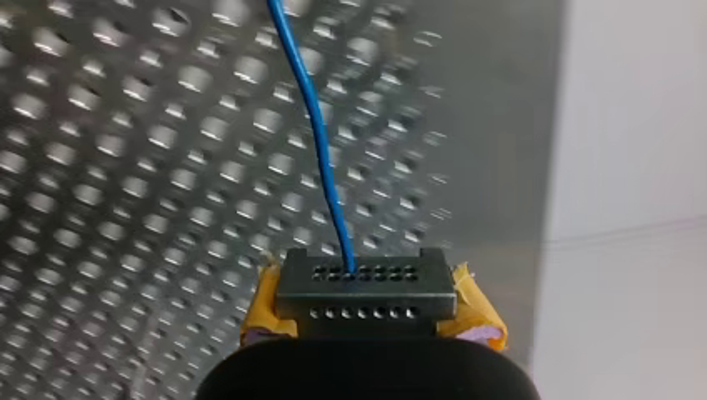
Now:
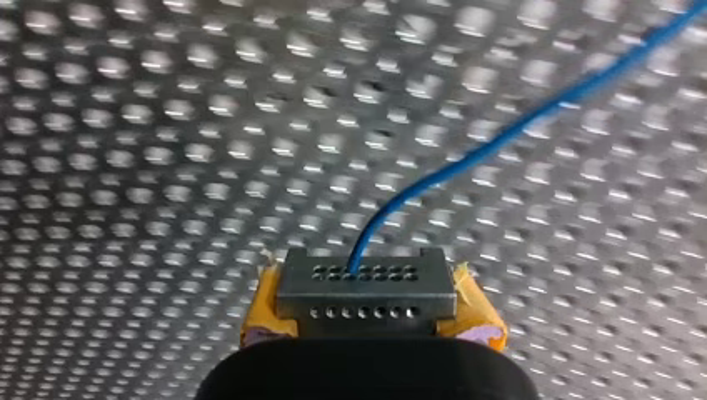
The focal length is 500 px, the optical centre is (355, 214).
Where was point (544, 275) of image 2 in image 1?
[47, 268]
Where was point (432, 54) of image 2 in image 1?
out of view
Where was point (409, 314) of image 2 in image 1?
moved
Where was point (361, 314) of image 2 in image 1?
moved
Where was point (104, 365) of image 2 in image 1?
out of view
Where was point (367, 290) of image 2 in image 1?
moved
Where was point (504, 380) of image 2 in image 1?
on the gripper
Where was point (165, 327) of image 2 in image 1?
out of view
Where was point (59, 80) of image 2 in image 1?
out of view
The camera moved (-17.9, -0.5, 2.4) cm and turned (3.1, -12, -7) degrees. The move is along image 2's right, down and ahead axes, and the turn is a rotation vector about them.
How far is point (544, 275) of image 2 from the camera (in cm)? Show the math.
Match in image 1: (47, 268)
Lens distortion: small
With the camera's turn undone = (47, 268) rotated by (-3.1, 12, 7) degrees = (170, 260)
Parallax in x = 170 - 544 = -374 px
Pixels from centre = 170 - 355 = -185 px
Depth = (focal length * move right - pixels from centre * move ahead) / parallax = (500 * (-17.9) - (-185) * 2.4) / (-374) = (-8950 - (-444)) / (-374) = -8506 / (-374) = 22.7 cm
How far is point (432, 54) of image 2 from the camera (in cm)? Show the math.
Match in image 1: out of view, so can't triangulate
Depth by eye: about 17.7 cm
